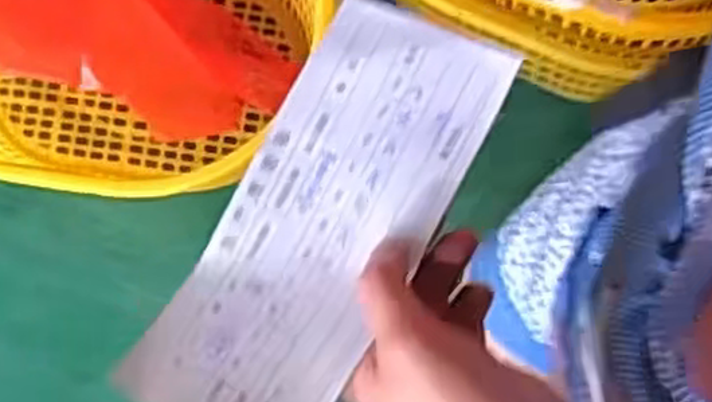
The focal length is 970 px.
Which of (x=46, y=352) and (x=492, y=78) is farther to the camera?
(x=46, y=352)

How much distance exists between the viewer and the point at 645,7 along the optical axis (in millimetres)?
1102

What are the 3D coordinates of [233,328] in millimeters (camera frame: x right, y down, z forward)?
(-54, 56, 428)

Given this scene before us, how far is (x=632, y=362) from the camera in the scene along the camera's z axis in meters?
0.392

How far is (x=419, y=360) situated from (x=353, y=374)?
35 millimetres

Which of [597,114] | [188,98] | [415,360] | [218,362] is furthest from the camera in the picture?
[597,114]

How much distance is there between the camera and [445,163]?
421 millimetres

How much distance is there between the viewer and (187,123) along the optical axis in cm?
137.4

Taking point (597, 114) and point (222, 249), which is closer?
point (222, 249)

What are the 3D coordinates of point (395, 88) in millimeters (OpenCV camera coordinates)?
(18, -51, 440)

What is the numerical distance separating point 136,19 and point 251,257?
0.939 meters

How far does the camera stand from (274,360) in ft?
1.362

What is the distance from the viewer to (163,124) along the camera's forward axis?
53.54 inches

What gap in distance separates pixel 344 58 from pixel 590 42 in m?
0.771

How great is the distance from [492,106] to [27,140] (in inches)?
43.41

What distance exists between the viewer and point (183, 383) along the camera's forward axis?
0.419m

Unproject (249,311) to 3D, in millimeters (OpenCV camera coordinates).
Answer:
(-47, 49, 429)

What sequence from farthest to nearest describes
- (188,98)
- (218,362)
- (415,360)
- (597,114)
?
(597,114)
(188,98)
(218,362)
(415,360)

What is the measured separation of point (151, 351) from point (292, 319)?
0.215 feet

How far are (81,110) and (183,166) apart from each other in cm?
16.5

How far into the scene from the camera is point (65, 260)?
1445 millimetres

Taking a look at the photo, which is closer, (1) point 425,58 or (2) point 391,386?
(2) point 391,386

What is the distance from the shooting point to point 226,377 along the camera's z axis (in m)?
0.417
